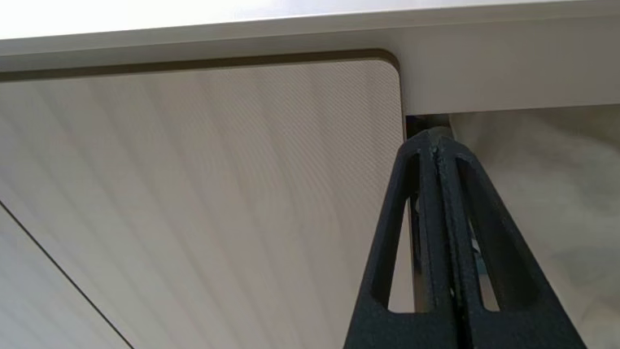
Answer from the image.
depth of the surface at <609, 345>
Roughly 69.1 centimetres.
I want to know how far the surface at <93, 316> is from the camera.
Roughly 73.9 centimetres.
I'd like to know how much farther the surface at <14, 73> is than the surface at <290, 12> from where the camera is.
Roughly 6.4 centimetres.
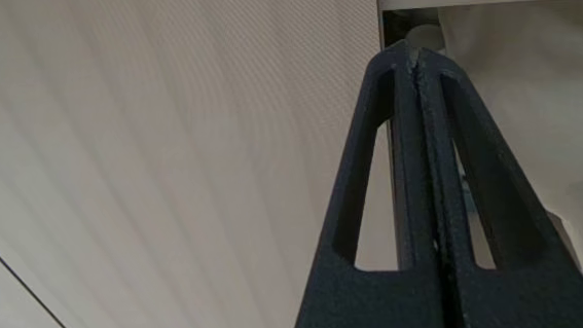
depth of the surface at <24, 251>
Roughly 71.1 centimetres.
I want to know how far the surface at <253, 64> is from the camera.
Roughly 48.2 centimetres.
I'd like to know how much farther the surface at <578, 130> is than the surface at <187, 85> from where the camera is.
Roughly 17.7 centimetres.
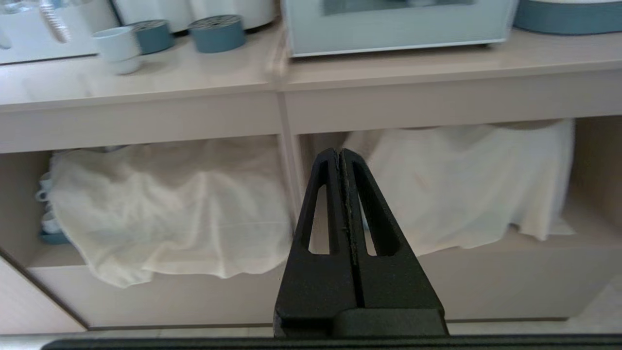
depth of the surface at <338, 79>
Roughly 52.2 centimetres.
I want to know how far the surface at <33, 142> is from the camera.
Roughly 61.2 centimetres.
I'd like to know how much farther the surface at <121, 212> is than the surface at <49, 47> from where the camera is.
Roughly 12.4 centimetres.
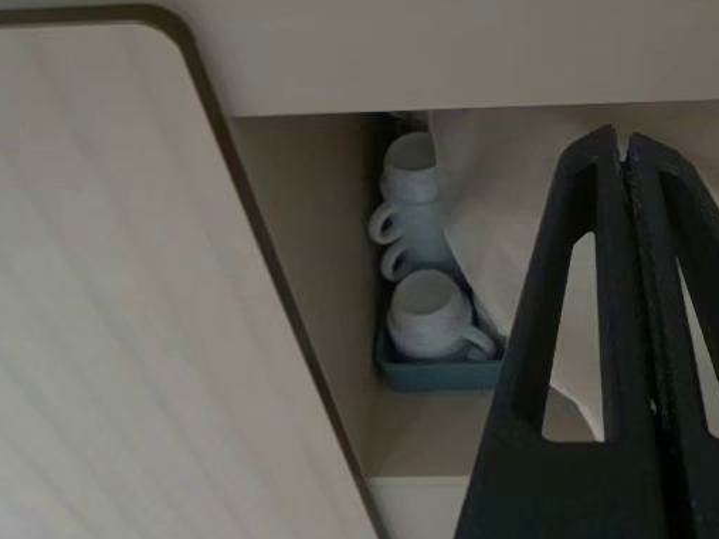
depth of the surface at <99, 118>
Roughly 48.9 centimetres.
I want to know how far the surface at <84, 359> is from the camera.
Roughly 66.0 centimetres.
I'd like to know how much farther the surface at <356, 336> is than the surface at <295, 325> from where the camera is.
Roughly 15.3 centimetres.
